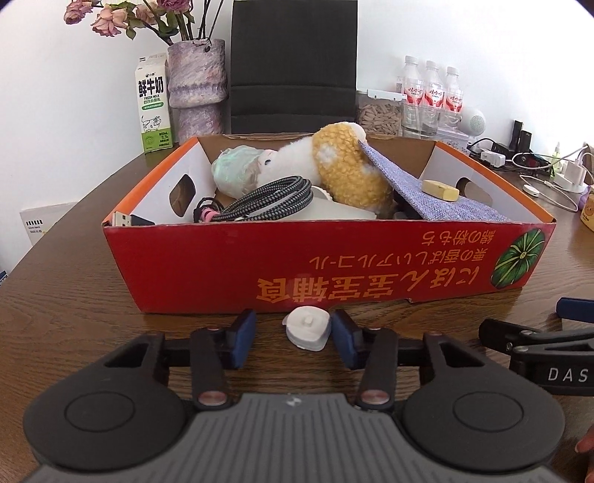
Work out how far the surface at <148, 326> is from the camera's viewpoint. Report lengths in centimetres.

Approximately 16.4 centimetres.

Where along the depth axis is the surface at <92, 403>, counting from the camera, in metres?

Approximately 0.046 metres.

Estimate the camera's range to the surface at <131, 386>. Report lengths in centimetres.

Approximately 5.6 centimetres.

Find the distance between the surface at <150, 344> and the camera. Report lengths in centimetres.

Approximately 8.2 centimetres.

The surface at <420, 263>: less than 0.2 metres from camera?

Yep.

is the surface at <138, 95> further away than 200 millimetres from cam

Yep.

